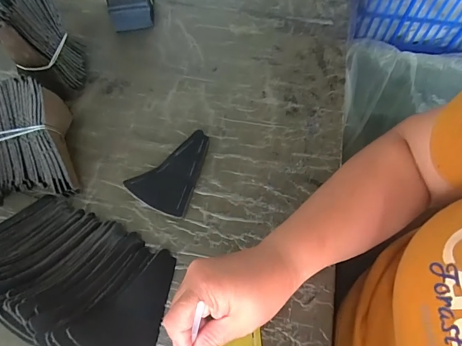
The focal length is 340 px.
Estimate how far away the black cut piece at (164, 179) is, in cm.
43.5
